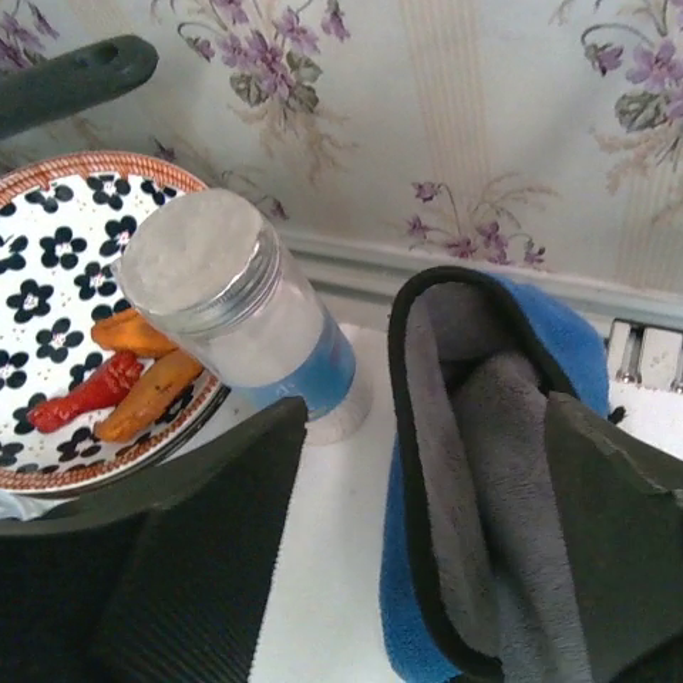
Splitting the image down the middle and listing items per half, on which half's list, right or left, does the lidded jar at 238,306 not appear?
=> right
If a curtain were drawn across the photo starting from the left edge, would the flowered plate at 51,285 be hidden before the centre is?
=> yes
